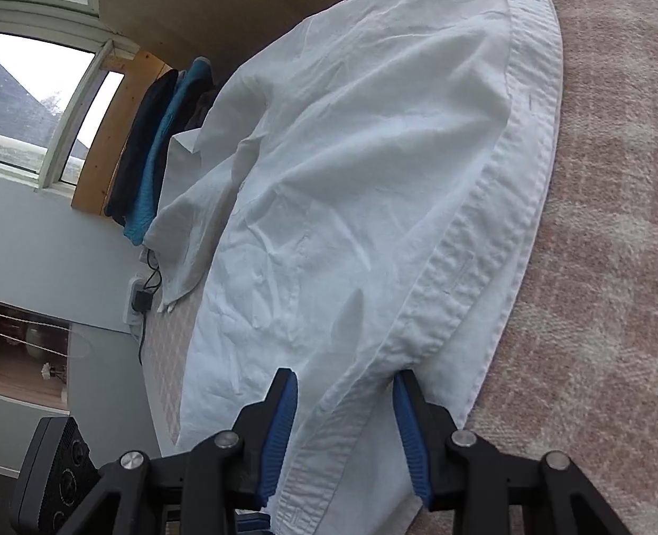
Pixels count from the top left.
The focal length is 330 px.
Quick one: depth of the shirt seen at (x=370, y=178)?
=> roughly 137 mm
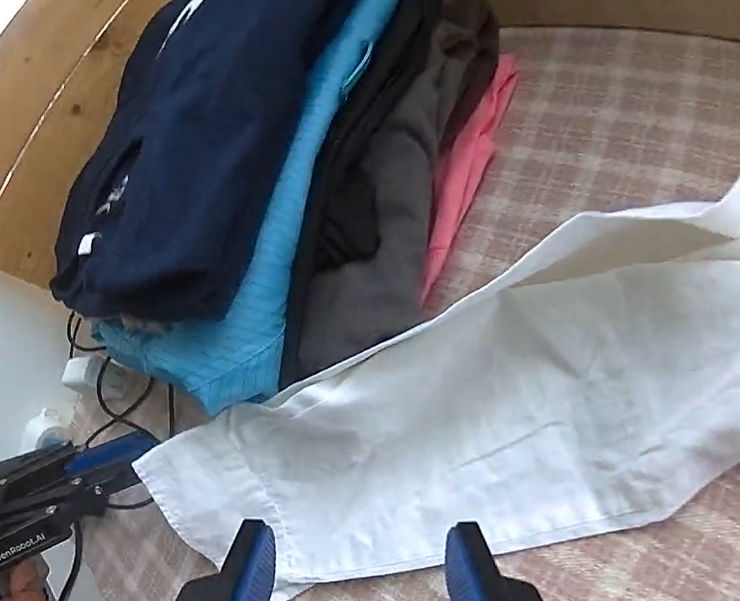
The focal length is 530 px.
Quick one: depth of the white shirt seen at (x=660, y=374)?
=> roughly 205 mm
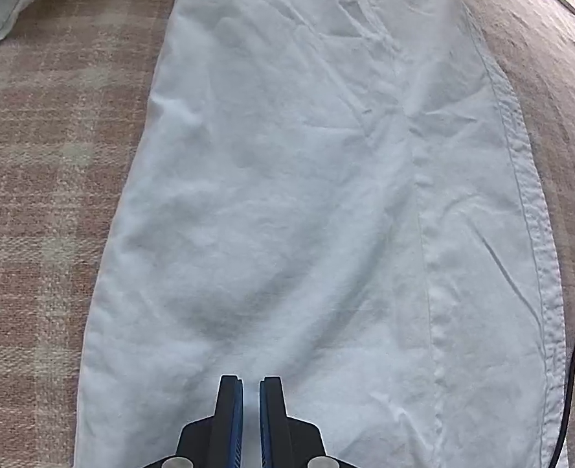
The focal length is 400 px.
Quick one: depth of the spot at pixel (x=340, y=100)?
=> roughly 190 mm
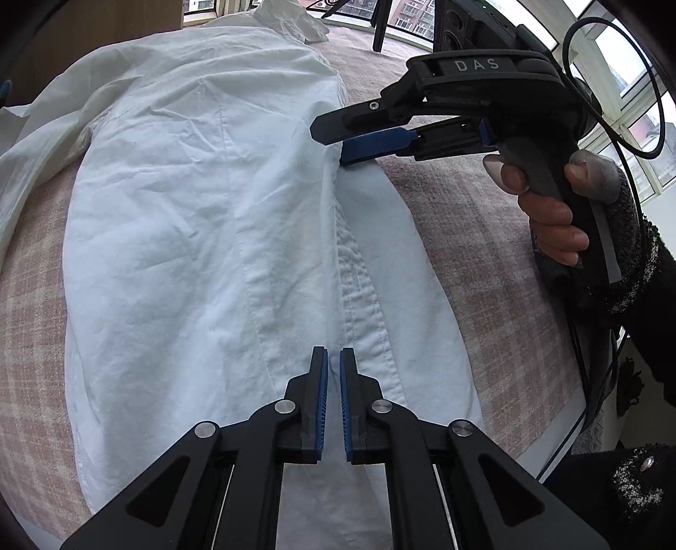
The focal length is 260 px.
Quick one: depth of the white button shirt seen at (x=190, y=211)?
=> roughly 101 mm
